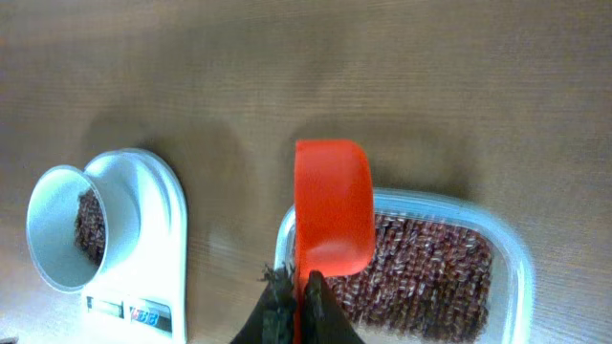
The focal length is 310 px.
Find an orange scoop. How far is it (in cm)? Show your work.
Location: (335, 197)
Endpoints: (334, 139), (334, 275)
Apparent span = 275 - 139 = 136 px
Physical span ≈ 5.1 cm
Distance = focal length * physical span / apparent span = 310 * 5.1 / 136 = 11.6 cm
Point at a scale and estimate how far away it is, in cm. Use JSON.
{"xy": [132, 296], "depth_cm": 35.5}
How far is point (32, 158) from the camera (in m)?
0.456
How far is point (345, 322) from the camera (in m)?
0.064
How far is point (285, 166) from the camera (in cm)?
30.8
